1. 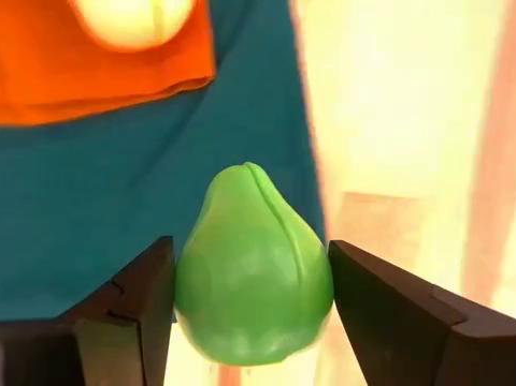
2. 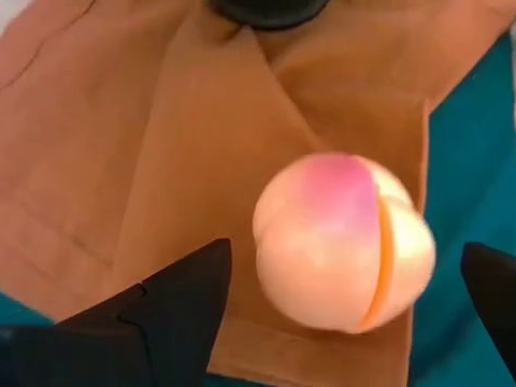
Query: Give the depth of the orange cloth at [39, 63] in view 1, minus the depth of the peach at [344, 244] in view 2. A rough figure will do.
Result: 8 cm.
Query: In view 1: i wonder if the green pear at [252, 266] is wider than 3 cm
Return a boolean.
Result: True
